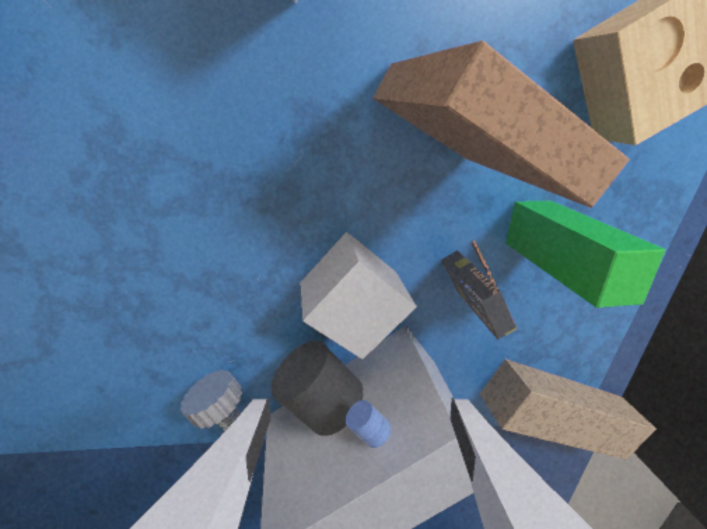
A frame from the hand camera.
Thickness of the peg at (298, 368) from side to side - 4.7cm
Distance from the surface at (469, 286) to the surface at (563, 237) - 5.8cm
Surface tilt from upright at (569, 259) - 0 deg
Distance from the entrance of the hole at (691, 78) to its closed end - 0.9cm
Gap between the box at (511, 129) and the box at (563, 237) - 4.8cm
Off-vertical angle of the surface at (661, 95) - 90 deg
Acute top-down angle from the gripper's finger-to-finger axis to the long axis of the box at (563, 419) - 26 deg
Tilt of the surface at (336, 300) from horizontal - 1 deg
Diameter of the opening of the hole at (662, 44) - 2.5cm
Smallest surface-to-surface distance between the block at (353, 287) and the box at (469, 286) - 3.3cm
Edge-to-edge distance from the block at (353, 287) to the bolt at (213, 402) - 8.0cm
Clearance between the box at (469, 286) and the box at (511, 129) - 6.2cm
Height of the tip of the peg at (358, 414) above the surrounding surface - 2.1cm
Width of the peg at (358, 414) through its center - 1.8cm
